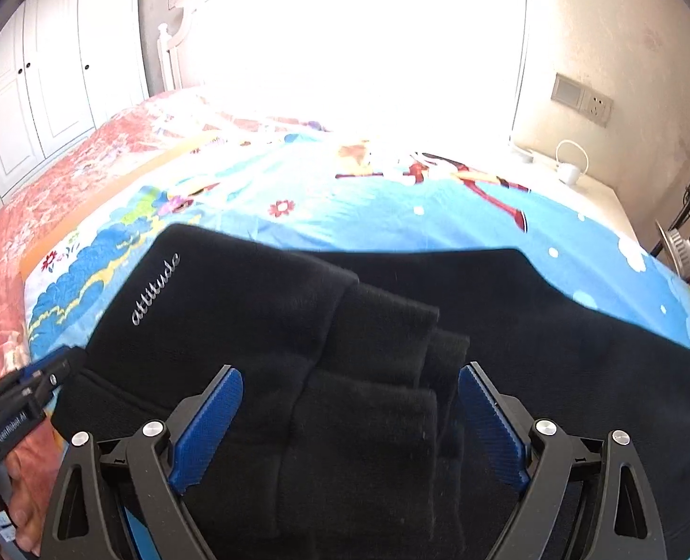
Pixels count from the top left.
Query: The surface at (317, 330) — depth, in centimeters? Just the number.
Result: 16.5
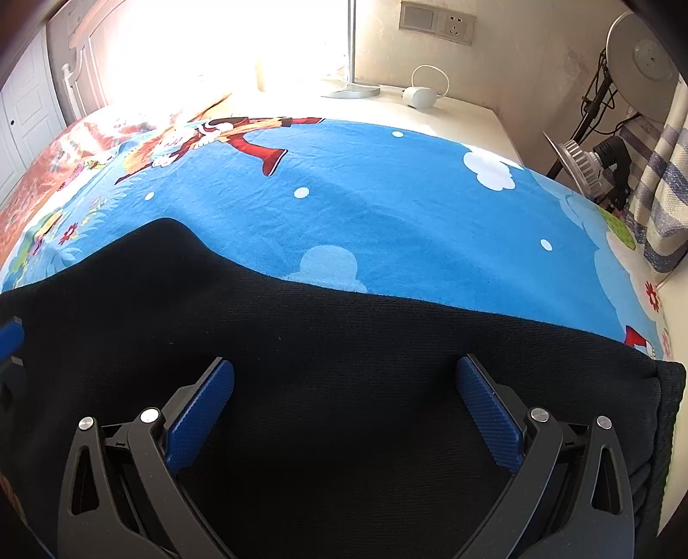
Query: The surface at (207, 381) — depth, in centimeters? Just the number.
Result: 8.6
